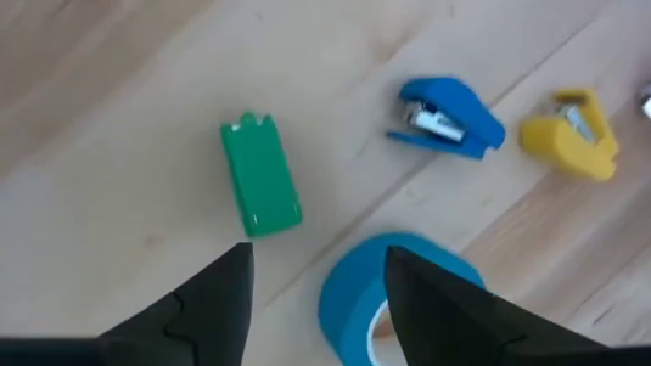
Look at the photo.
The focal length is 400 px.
**Question:** Working leftmost-first in the camera view, which should be grasped before the other, the blue tape roll or the small blue stapler located at x=459, y=128?
**Answer:** the blue tape roll

**Question:** Would a small move of the gripper to the camera's left take it farther from the small blue stapler located at x=459, y=128?
**Answer:** yes

**Question:** Supposing the image were spun a quarter turn twice, would the blue tape roll lie to the left or right of the small yellow stapler located at x=567, y=138?
**Answer:** right

**Question:** Scanning the camera image from right to left, does the small yellow stapler located at x=567, y=138 show up later than the gripper?
**Answer:** no

